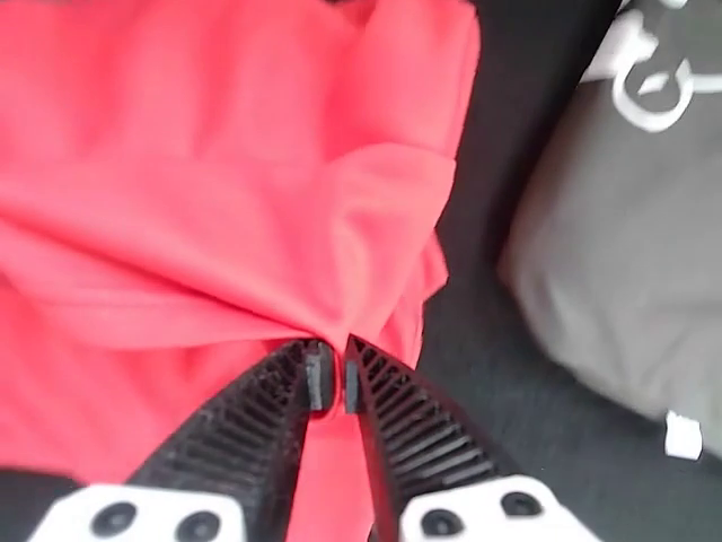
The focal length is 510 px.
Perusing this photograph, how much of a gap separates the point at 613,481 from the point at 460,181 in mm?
158

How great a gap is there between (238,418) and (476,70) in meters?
0.170

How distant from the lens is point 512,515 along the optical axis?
0.076 m

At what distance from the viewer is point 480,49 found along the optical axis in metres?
0.207

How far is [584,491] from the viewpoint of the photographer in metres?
0.241

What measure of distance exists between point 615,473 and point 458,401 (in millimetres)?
83

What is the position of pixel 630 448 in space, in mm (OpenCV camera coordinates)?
(127, 86, 238)

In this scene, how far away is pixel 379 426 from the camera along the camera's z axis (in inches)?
3.86

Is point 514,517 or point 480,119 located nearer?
point 514,517

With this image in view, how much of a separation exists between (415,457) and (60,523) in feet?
0.180

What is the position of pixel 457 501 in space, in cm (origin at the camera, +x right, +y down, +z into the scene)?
(1.5, 3.5, 7.6)

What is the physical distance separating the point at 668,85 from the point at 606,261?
0.073m

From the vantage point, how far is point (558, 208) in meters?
0.197

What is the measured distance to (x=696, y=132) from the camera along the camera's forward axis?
0.200 m

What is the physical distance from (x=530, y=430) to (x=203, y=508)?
7.70 inches

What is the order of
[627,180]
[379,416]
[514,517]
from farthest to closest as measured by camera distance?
[627,180]
[379,416]
[514,517]

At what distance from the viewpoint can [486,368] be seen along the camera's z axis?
0.230 meters

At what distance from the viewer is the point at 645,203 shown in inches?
7.75

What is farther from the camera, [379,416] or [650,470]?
[650,470]

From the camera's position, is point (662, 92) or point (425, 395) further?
point (662, 92)

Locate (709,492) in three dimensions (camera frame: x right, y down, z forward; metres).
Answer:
(0.169, 0.109, 0.242)

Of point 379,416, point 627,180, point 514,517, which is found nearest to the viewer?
point 514,517

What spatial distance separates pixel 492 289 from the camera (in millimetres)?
224
